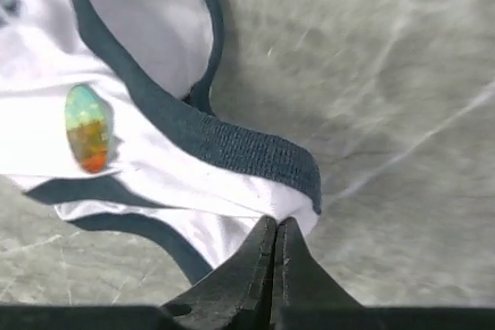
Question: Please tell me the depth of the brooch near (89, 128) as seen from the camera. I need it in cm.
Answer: Relative to the camera, the brooch near (89, 128) sits at a depth of 23.9 cm.

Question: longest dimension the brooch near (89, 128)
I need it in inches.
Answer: Physically, the brooch near (89, 128) is about 1.9 in in length.

